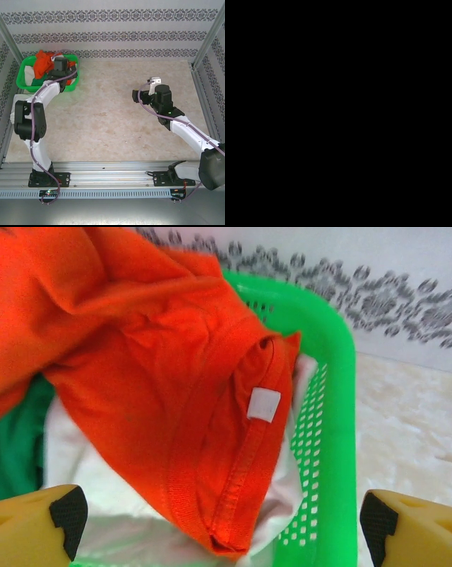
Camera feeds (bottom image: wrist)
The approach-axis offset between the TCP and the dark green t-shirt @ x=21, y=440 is 6.4 cm.
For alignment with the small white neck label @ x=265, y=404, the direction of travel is right.
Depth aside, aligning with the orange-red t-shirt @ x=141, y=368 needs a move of 5.5 cm left and 0.8 cm up.
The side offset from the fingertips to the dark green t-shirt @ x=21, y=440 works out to 11.8 cm left.
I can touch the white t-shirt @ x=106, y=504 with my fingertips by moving 6.9 cm left, 5.6 cm down and 5.1 cm forward.
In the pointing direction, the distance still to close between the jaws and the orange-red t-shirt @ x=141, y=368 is 10.9 cm.
